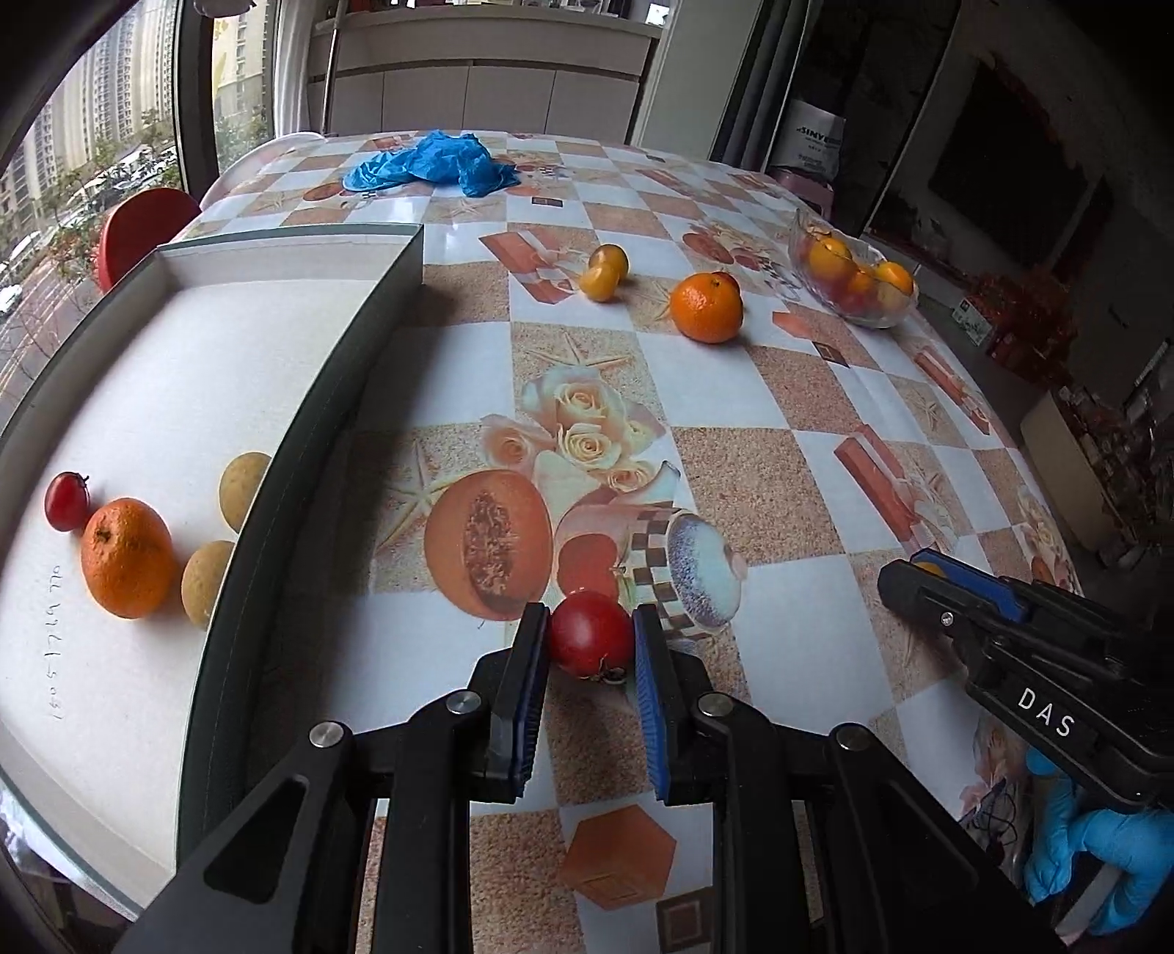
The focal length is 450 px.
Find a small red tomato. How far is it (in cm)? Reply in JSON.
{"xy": [593, 641], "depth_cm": 11.0}
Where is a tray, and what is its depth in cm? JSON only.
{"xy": [230, 346], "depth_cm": 16.3}
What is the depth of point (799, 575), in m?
0.16
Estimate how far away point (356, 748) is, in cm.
6.9
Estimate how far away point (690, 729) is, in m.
0.08
